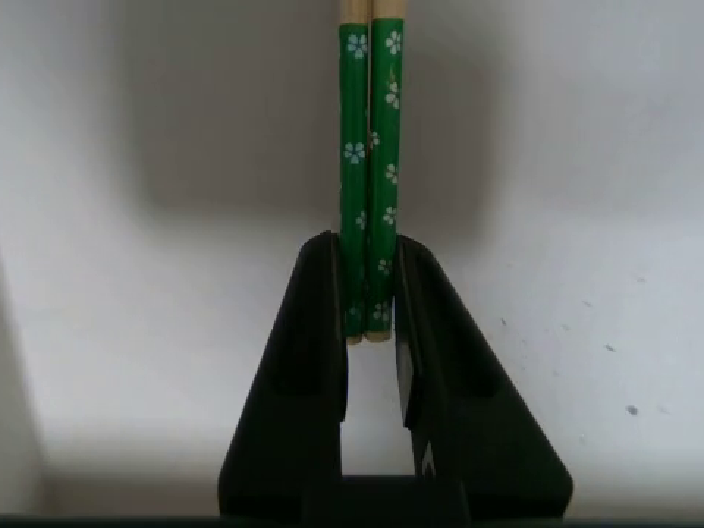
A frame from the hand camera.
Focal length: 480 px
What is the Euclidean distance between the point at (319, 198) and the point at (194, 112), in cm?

4.2 centimeters.

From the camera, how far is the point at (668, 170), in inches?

5.3 inches.

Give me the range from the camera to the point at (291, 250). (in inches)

5.9 inches.

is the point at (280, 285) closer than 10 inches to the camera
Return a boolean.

True

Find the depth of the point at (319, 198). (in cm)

14.2 centimeters.

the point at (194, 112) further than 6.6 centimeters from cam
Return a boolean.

True

